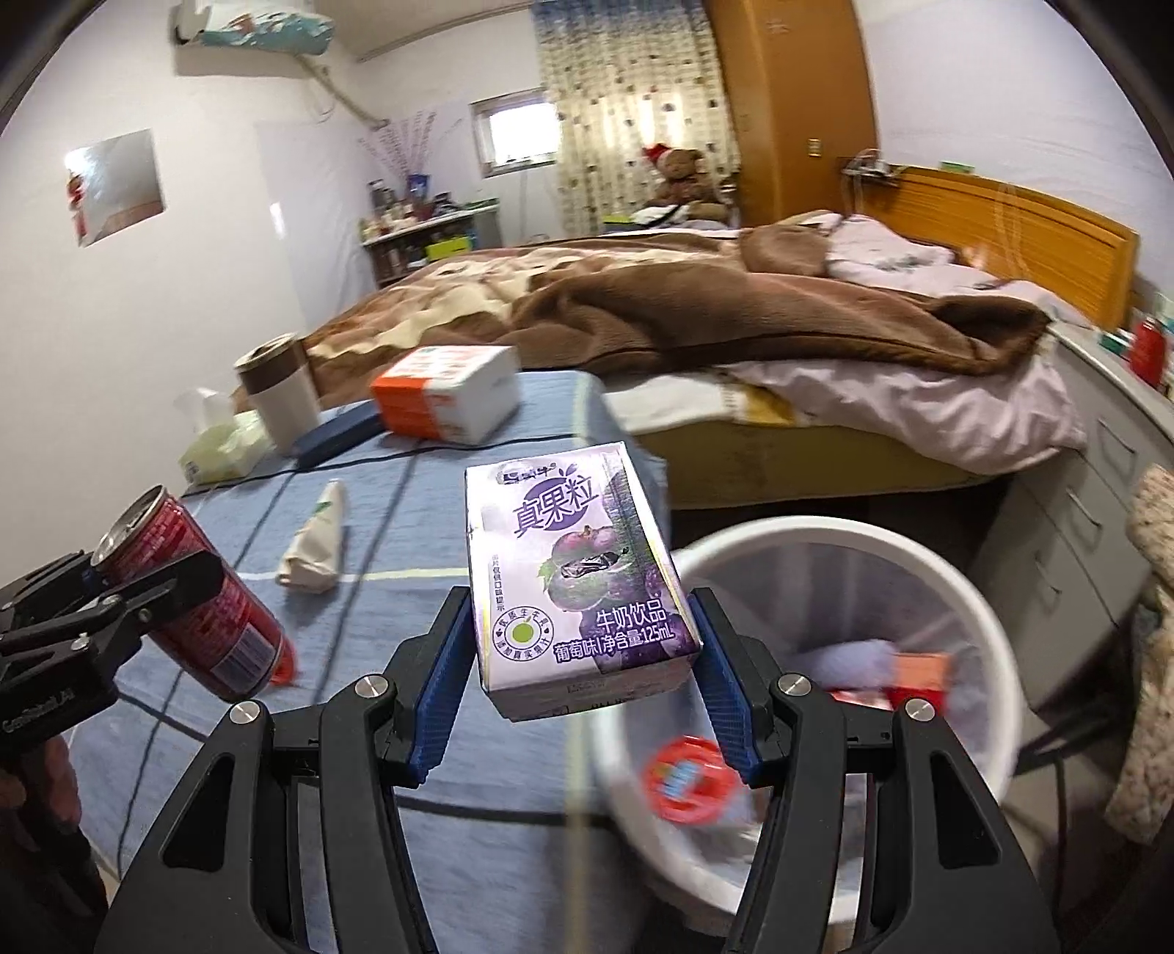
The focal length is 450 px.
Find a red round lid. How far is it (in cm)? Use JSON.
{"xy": [686, 778], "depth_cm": 18.5}
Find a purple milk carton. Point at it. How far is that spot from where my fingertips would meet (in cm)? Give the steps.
Where the fingertips would meet: at (578, 612), depth ≈ 12.9 cm
Purple milk carton: at (577, 580), depth ≈ 10.7 cm
Ahead = object depth - fingertip depth = 10.7 - 12.9 = -2.2 cm
Right of the fingertips ≈ -0.1 cm
Down from the fingertips ≈ -1.4 cm
Total distance = sqrt(ahead^2 + right^2 + down^2) = sqrt((-2.2)^2 + (-0.1)^2 + (-1.4)^2) = 2.6 cm
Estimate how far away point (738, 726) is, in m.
0.071
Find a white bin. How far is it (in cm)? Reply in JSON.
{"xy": [954, 588], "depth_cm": 19.8}
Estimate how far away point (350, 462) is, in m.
0.433
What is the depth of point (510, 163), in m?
2.196
